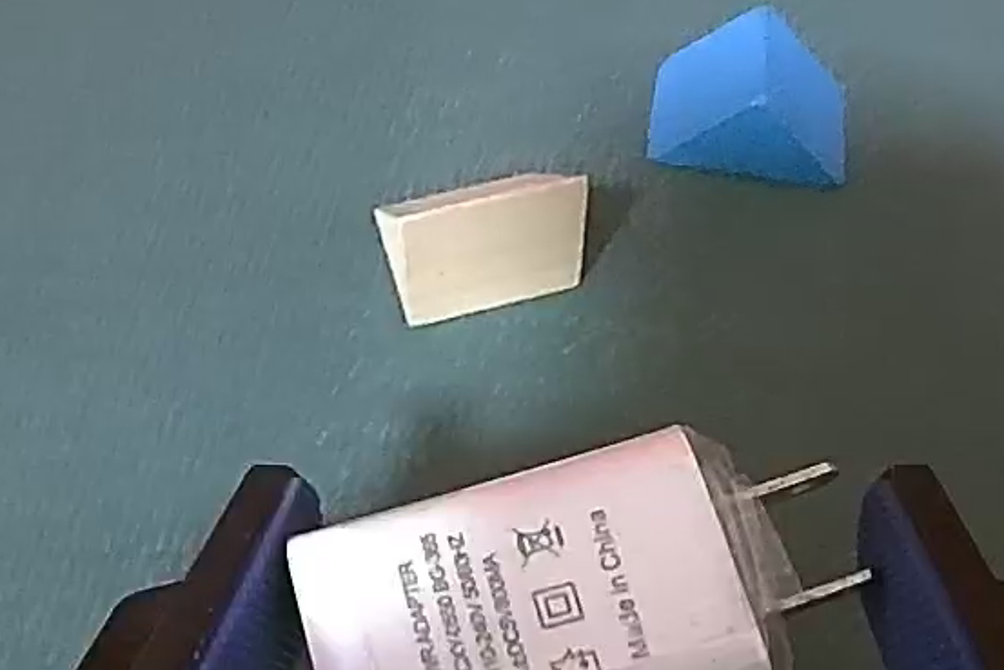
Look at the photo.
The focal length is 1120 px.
> Consider two claims. First: the white block at column 505, row 238 is farther from the lens than the white power adapter at column 607, row 600. Second: the white power adapter at column 607, row 600 is farther from the lens than the white block at column 505, row 238. Which one is correct, the first claim or the second claim?
The first claim
> When pixel columns are numbered from the left, which object has the smaller column index, the white block at column 505, row 238 or the blue block at column 748, row 100?
The white block
> Suppose this photo were printed on window glass so it reads correctly from indoors. Seen from outdoors, is the blue block at column 748, row 100 to the right or left of the white block at column 505, row 238?
Left
> For which would a laser rangefinder at the camera measure a longer light flight time: the white power adapter at column 607, row 600 or the blue block at column 748, row 100?
The blue block
